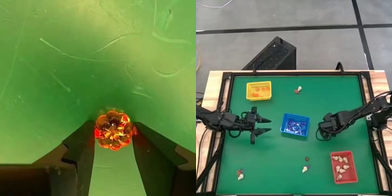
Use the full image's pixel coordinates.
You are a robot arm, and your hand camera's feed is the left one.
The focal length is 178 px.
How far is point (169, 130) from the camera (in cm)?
10.1
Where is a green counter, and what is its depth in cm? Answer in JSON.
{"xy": [3, 65], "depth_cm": 8.8}
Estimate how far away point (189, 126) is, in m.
0.101
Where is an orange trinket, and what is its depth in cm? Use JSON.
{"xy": [113, 130], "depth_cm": 9.6}
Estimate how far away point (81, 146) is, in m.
0.072
